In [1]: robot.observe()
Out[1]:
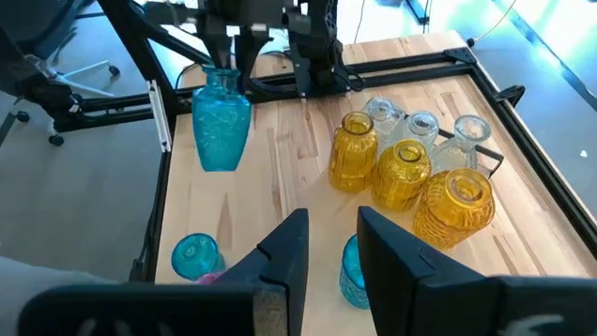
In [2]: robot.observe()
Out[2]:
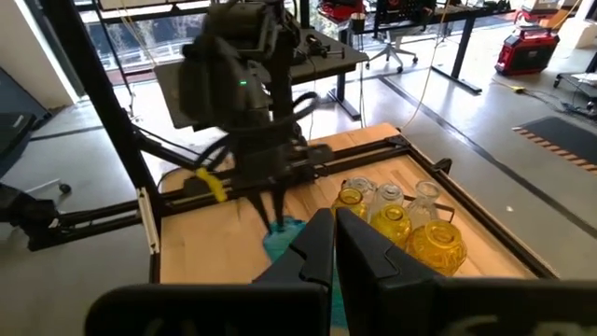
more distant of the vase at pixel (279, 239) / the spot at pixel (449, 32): The spot at pixel (449, 32).
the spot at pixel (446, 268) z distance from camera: 0.399 m.
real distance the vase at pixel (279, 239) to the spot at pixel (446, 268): 0.223 m.
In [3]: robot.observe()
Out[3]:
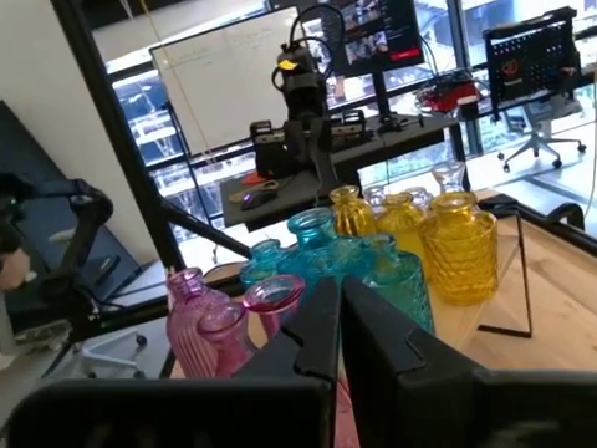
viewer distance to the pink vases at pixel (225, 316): 0.279 m.
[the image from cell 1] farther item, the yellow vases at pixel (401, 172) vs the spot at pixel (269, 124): The spot at pixel (269, 124).
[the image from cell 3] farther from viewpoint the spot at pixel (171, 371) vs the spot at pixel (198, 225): The spot at pixel (198, 225).
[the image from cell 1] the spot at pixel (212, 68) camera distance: 0.369 m.
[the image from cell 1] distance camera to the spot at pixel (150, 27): 0.563 m.
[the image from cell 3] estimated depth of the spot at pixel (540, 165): 3.386 m.
